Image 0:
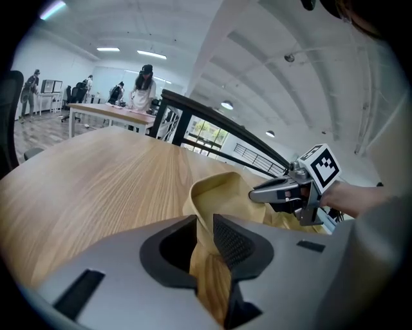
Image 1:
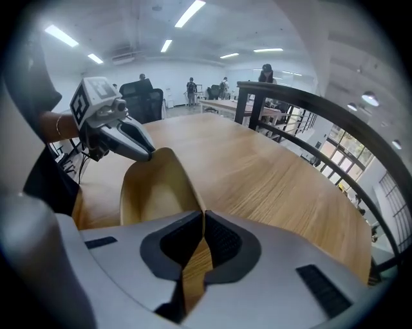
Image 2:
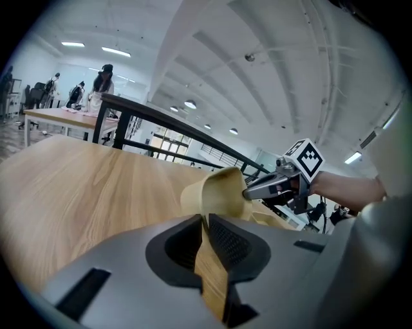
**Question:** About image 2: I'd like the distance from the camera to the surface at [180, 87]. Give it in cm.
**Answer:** Approximately 454 cm

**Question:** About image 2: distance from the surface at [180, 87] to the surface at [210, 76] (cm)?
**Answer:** Approximately 222 cm

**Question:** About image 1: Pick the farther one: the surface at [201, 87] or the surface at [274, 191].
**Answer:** The surface at [201, 87]

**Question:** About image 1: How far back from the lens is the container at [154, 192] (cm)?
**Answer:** Approximately 17 cm

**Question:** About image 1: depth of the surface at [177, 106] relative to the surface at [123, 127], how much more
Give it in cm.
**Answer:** Approximately 505 cm

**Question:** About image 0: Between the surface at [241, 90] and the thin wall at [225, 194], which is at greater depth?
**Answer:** The surface at [241, 90]

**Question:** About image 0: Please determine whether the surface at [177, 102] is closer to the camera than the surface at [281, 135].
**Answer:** Yes

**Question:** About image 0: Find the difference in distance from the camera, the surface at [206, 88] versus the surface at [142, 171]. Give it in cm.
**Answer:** Approximately 480 cm

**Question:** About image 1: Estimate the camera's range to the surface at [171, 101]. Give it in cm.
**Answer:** Approximately 482 cm

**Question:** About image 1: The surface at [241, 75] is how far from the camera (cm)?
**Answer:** Approximately 404 cm

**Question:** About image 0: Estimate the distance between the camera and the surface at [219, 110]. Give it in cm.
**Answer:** Approximately 656 cm

